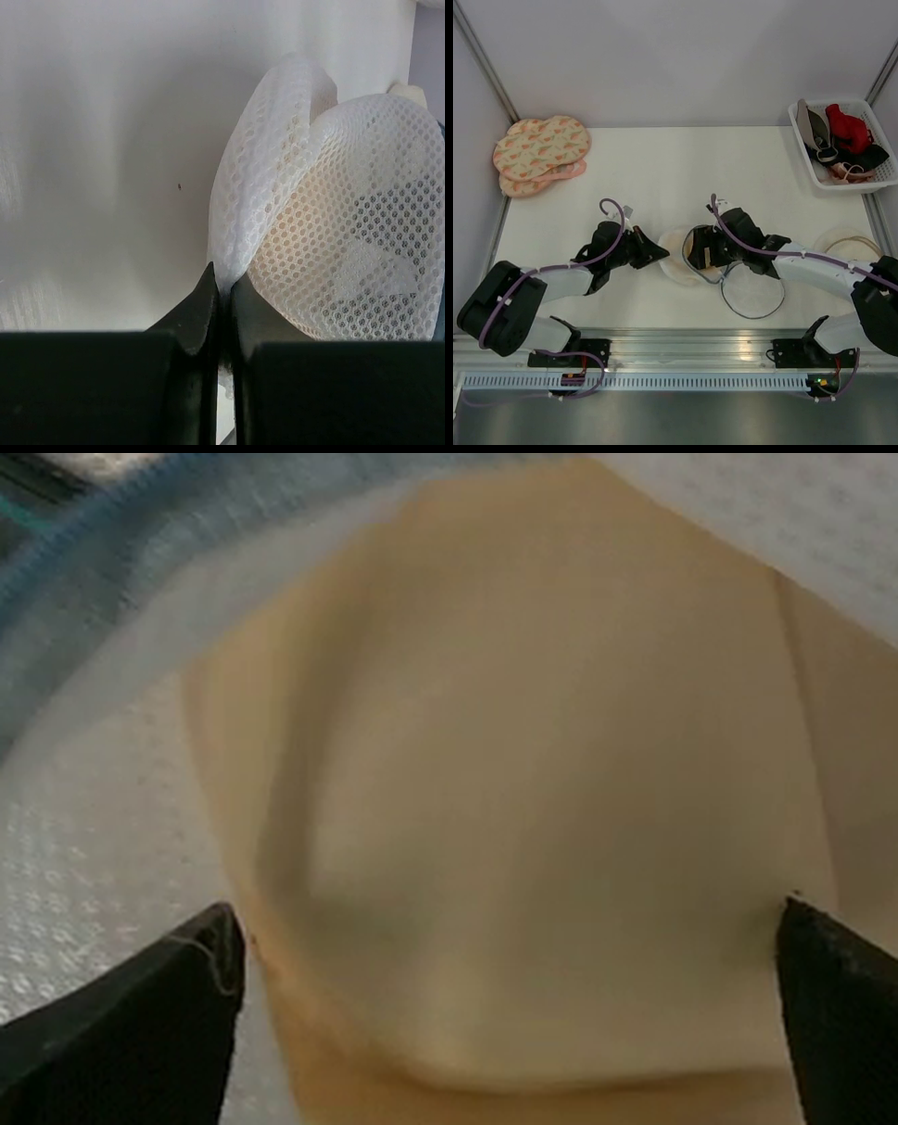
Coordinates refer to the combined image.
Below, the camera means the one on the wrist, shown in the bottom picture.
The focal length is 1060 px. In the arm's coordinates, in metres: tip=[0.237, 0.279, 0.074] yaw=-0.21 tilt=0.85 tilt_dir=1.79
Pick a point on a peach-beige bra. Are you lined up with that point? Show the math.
Peach-beige bra: pixel (581, 834)
Where the gripper would land if it went straight down: (507, 931)
Error right in the picture ~ 0.013 m
Error up in the picture ~ 0.015 m
Picture right, in the arm's axes = (cos(yaw), sin(yaw)) = (cos(-0.21), sin(-0.21)) = (0.978, -0.208)
Picture up, in the arm's axes = (-sin(yaw), cos(yaw)) = (0.208, 0.978)
Move = error right * picture right + error up * picture up = 0.013 * (0.978, -0.208) + 0.015 * (0.208, 0.978) = (0.016, 0.012) m
Target = tip + move = (0.237, 0.279) + (0.016, 0.012) = (0.253, 0.291) m
Distance to move = sqrt(0.016**2 + 0.012**2) = 0.02000 m
Lined up (within 0.02 m)? 0.02000 >= 0.02, so no
